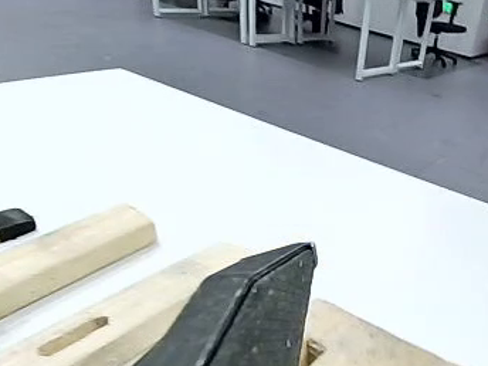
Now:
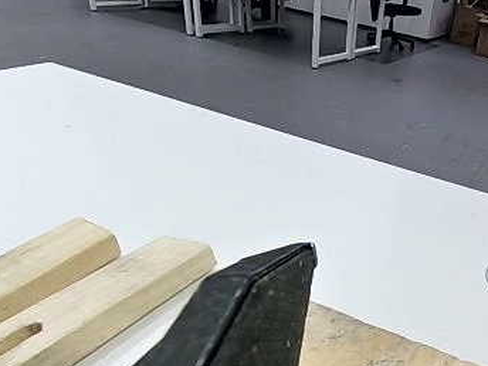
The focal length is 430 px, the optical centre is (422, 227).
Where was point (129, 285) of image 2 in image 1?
[188, 285]
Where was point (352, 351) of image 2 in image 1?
out of view
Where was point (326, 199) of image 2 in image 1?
[369, 214]
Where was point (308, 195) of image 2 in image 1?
[352, 208]
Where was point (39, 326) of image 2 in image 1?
[105, 320]
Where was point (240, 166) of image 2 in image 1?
[290, 177]
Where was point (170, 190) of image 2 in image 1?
[226, 196]
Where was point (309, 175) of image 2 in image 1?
[354, 189]
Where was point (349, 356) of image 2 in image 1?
out of view
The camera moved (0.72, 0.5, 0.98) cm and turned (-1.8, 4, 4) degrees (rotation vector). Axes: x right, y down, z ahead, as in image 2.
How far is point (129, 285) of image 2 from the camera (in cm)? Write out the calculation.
In image 1: (188, 285)
Lens distortion: small
Without the rotation = (188, 285) rotated by (1.8, -4, -4) degrees = (153, 291)
Disparity in x = 153 - 129 = 24 px
Pixels from centre = 153 - 422 = -269 px
Depth = (focal length * move right - pixels from centre * move ahead) / disparity = (430 * 0.72 - (-269) * 0.98) / 24 = (309.6 - (-263.62)) / 24 = 573.22 / 24 = 23.9 cm
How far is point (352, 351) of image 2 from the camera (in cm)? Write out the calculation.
In image 1: out of view, so can't triangulate
Depth by eye ~ 22.4 cm
